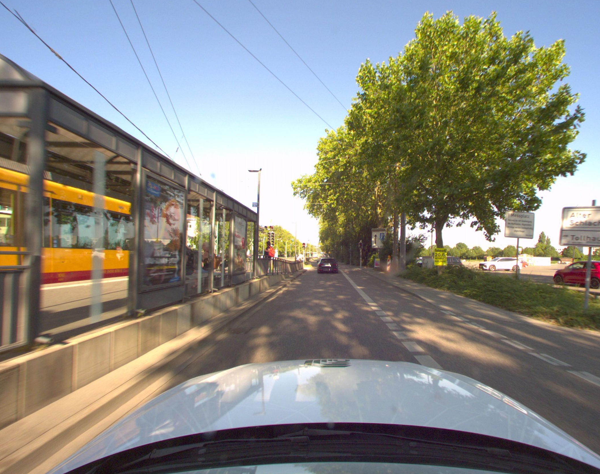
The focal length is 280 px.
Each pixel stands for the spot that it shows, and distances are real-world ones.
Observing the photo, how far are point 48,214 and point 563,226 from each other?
33.1 ft

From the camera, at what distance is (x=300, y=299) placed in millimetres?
10434

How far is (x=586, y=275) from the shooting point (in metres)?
14.2

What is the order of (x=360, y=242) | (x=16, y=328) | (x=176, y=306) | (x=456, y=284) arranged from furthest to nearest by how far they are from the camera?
(x=360, y=242)
(x=456, y=284)
(x=176, y=306)
(x=16, y=328)

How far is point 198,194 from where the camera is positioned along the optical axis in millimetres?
6323

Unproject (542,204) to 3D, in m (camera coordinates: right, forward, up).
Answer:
(8.94, 9.58, 1.20)

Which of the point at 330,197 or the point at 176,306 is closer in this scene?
the point at 176,306

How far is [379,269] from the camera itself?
1078 inches

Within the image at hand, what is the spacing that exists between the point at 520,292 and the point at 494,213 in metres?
6.61

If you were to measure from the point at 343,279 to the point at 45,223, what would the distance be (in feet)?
55.3

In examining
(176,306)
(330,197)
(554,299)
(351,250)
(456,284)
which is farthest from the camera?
(351,250)

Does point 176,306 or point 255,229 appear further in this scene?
point 255,229

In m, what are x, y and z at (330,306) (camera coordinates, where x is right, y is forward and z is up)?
(1.00, 8.56, -2.17)

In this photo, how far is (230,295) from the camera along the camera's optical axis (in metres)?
7.80

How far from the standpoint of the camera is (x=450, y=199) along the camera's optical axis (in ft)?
39.8

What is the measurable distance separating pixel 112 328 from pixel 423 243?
24915mm

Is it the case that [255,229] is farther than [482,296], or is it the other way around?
[255,229]

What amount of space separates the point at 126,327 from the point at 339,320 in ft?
14.8

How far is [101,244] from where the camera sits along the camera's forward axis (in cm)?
376

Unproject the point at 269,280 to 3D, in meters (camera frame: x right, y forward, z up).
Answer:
(-1.34, 12.87, -1.99)

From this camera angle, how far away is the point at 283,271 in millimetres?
17871

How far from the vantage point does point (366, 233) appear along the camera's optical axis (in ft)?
122

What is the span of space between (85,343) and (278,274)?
12824mm
